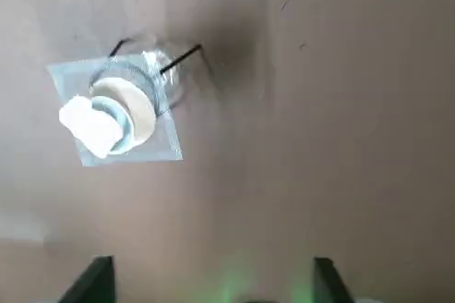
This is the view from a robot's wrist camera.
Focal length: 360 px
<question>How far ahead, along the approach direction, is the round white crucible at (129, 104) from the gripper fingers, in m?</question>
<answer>0.235 m</answer>
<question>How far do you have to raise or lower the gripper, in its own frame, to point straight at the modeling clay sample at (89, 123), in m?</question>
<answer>0.043 m up</answer>
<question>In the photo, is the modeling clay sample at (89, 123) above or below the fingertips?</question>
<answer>Above</answer>
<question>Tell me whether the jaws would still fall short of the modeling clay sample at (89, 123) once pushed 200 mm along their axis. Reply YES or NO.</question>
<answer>YES</answer>
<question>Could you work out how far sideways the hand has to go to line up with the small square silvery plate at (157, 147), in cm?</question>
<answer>8.4 cm to the left</answer>
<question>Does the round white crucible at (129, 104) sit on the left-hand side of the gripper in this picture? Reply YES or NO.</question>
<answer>YES</answer>
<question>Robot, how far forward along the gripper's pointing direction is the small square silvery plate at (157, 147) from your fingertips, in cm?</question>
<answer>26.0 cm</answer>
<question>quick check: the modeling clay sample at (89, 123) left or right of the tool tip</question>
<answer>Left</answer>
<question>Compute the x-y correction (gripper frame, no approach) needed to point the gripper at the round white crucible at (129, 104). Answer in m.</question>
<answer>0.107 m to the left, then 0.064 m up</answer>
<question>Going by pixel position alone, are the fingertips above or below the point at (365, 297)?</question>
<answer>Above</answer>
